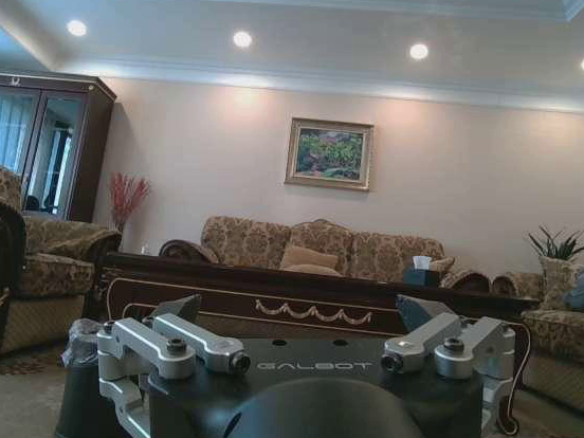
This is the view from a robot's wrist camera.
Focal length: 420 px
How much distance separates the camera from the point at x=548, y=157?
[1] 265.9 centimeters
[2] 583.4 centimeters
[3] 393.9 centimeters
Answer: [3] 393.9 centimeters
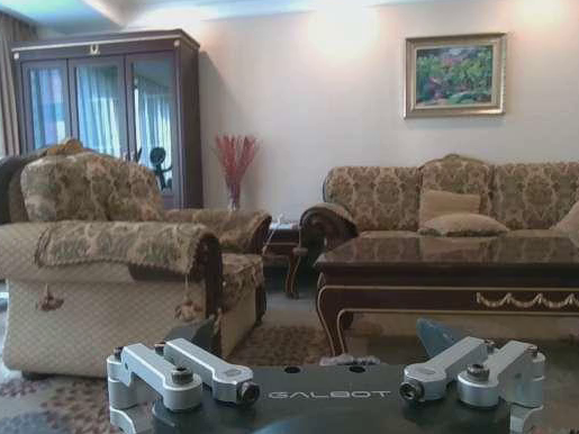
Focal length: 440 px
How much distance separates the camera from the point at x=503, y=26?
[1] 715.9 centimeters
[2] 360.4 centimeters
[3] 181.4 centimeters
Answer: [2] 360.4 centimeters
